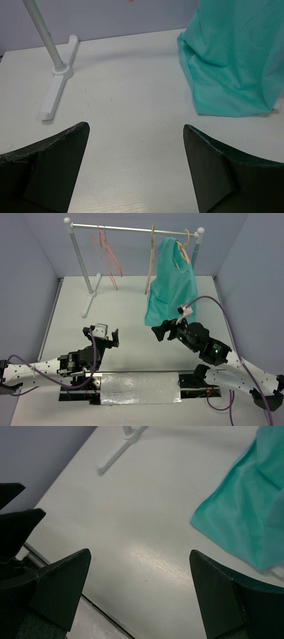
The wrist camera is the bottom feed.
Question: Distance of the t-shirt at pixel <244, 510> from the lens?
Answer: Its depth is about 389 millimeters.

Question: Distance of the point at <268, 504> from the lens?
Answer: Its depth is about 388 millimeters.

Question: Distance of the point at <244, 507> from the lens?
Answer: Its depth is about 392 millimeters.

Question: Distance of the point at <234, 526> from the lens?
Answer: Its depth is about 383 millimeters.

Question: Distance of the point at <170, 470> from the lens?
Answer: Its depth is about 529 millimeters.

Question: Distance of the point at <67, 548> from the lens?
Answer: Its depth is about 539 millimeters.

